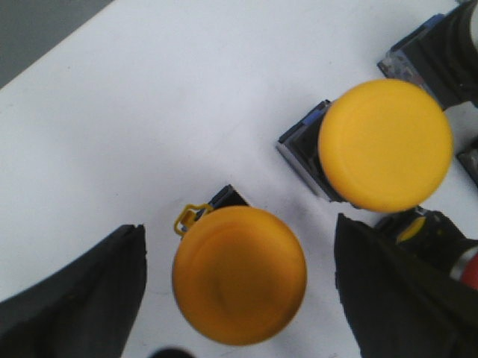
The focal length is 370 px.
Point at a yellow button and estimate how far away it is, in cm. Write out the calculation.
Position in the image: (239, 274)
Opposite edges: (194, 327), (271, 214)
Size in pixels = sqrt((271 - 194)^2 + (327 - 214)^2) = 137 px
Physical size: about 3.8 cm
Distance = focal length * physical size / size in pixels = 370 * 3.8 / 137 = 10.3 cm
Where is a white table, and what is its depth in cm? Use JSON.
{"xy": [149, 112], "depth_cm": 17.5}
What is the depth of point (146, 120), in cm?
17.5
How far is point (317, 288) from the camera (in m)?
0.18
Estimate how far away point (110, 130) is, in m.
0.17
